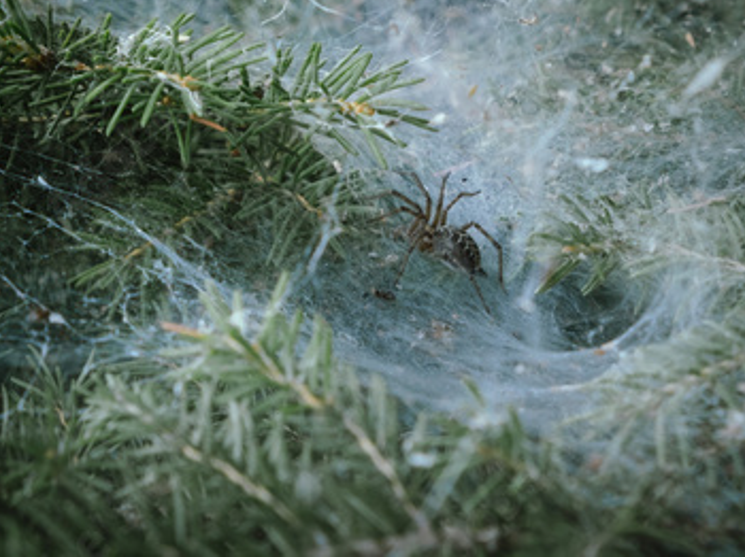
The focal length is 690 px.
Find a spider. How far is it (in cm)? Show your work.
Location: (443, 237)
Opposite edges: (394, 190), (501, 288)
Span in the image = sqrt((501 - 394)^2 + (288 - 190)^2) = 145 px
Real span: about 3.3 cm
Distance = focal length * real span / span in the image = 690 * 3.3 / 145 = 15.7 cm
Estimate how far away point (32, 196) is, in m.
0.13
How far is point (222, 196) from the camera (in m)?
0.12
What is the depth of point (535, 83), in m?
0.18
